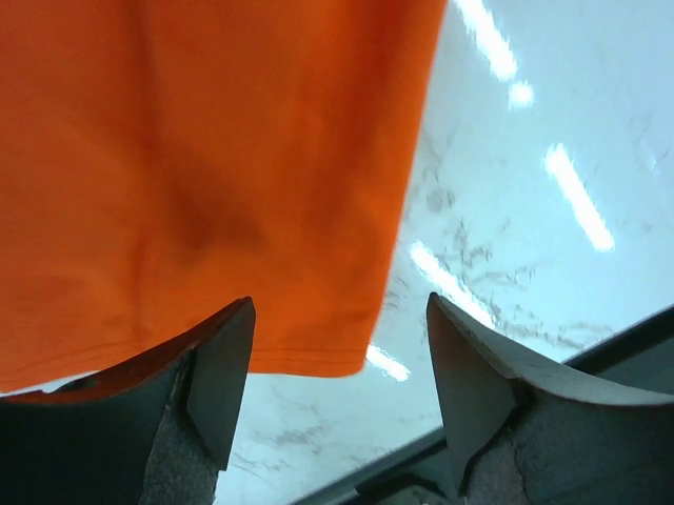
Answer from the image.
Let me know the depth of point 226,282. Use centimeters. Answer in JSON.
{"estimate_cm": 19.0}
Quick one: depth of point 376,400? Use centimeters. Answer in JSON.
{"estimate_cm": 27.3}
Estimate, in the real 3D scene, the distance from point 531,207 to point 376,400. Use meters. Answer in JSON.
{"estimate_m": 0.159}
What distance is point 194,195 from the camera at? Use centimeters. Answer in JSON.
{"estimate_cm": 16.3}
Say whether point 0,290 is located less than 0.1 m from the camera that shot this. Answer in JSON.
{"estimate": false}
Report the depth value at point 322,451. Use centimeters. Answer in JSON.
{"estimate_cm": 30.7}
